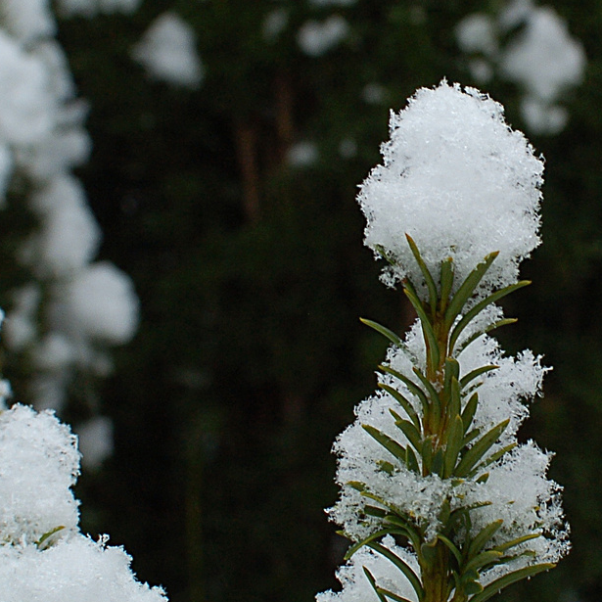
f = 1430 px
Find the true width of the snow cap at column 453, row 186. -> Roughly 3.9cm.
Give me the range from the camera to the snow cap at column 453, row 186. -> Estimated at 30.8cm.
